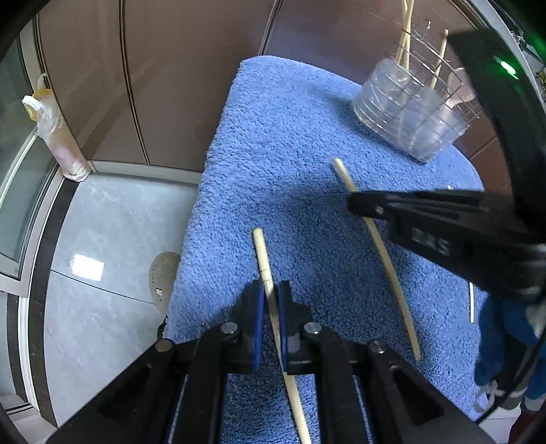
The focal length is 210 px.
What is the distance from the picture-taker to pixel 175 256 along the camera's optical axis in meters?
0.543

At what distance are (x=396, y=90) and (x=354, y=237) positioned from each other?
0.526 ft

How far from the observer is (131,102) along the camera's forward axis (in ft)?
1.072

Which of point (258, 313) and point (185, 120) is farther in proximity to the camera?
point (185, 120)

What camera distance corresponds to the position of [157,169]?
551mm

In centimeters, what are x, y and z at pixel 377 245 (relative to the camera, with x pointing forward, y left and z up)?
(15.8, -8.6, -1.9)

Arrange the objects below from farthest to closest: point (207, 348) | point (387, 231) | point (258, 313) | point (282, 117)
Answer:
point (282, 117), point (387, 231), point (258, 313), point (207, 348)

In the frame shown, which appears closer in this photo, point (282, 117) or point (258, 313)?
point (258, 313)

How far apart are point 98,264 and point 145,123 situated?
43.2cm

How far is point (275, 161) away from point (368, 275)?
0.115 metres

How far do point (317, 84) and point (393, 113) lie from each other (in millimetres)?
113

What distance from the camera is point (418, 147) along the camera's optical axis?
0.211 metres

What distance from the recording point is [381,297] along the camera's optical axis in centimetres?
14.1

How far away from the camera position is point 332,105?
227 millimetres

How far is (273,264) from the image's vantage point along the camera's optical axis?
0.432 ft

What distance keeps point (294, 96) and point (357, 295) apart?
214 mm

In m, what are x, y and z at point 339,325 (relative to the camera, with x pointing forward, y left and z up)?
(0.125, -0.045, -0.068)

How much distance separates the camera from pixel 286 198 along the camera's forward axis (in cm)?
15.4

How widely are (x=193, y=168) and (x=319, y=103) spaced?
1.418 ft

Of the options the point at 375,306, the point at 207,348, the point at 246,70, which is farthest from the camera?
the point at 246,70

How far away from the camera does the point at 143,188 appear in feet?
1.970

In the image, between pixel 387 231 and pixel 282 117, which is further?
pixel 282 117

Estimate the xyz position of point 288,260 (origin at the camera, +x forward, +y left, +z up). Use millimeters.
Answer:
(135, -10, -25)
